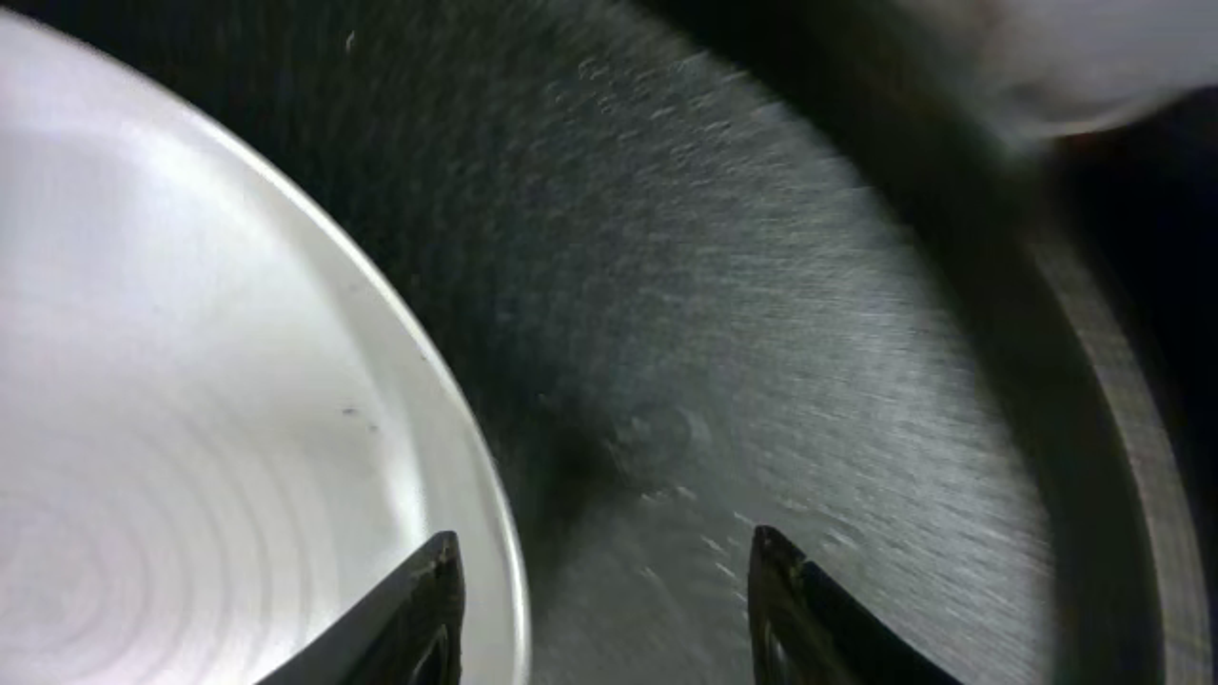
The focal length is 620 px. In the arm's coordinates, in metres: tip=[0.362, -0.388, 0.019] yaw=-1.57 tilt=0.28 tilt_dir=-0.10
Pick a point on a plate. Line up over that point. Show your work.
Plate: at (242, 453)
Going straight down, the gripper lands at: (602, 504)
Offset right in the picture ≈ -0.064 m
Offset up in the picture ≈ 0.011 m
Picture right, in the arm's axes = (cos(yaw), sin(yaw)) = (cos(-1.57), sin(-1.57)) = (0.001, -1.000)
Picture up, in the arm's axes = (-sin(yaw), cos(yaw)) = (1.000, 0.001)
Move = offset right × picture right + offset up × picture up = -0.064 × (0.001, -1.000) + 0.011 × (1.000, 0.001) = (0.011, 0.064) m
New position = tip + move = (0.362, -0.388) + (0.011, 0.064) = (0.373, -0.324) m
Length of the move = √(0.011² + 0.064²) = 0.065 m
Lined up before the move (within 0.02 m)? 0.065 ≥ 0.02, so no
